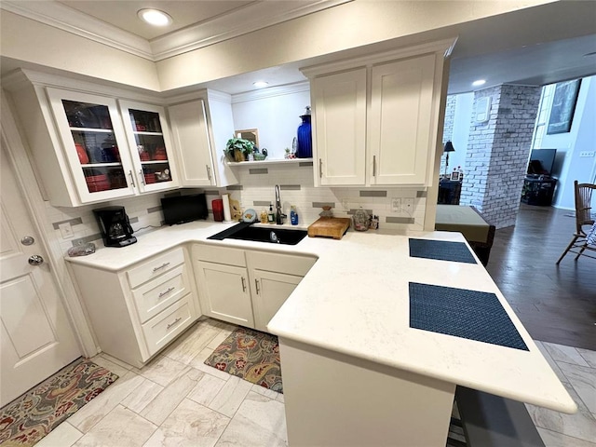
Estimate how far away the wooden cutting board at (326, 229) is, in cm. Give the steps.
Edge pixels: (308, 226), (348, 229)
Physical size ≈ 32.8 cm
Size in the image = √((348 − 308)² + (229 − 226)²) = 40 px
Focal length ≈ 240 px
Distance = focal length × physical size / size in the image = 240 × 32.8 / 40 = 196.8 cm
